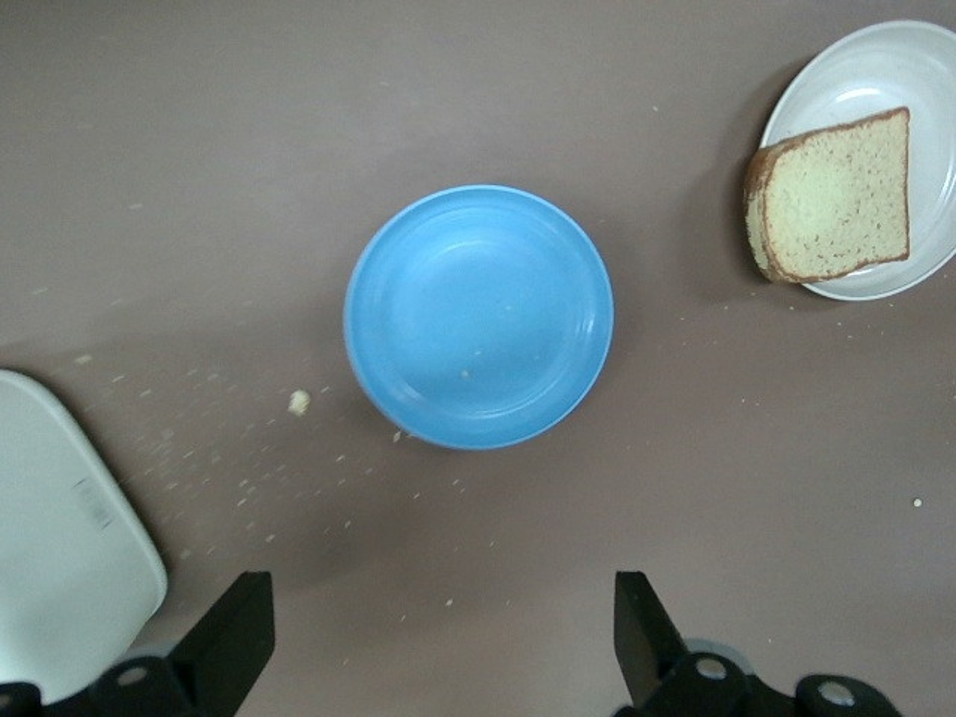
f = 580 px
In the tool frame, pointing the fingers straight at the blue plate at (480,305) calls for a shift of 8 millimeters right and 82 millimeters up.
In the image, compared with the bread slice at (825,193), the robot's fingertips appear lower.
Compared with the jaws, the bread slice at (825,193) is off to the right.
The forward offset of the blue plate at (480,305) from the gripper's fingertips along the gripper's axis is 283 millimeters.
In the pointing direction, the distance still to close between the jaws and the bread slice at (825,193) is 268 millimeters.
